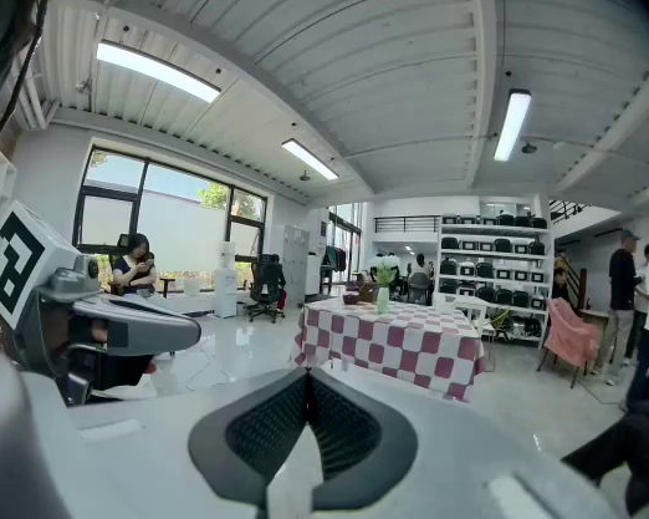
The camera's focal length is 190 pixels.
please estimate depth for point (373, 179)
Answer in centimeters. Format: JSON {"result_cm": 376.4}
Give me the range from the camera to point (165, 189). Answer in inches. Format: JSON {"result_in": 98.6}
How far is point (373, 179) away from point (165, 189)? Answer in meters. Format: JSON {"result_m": 3.929}
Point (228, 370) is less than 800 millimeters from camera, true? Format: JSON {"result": false}
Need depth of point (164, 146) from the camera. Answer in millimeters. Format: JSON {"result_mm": 2055}
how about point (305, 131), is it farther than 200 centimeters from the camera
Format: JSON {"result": true}
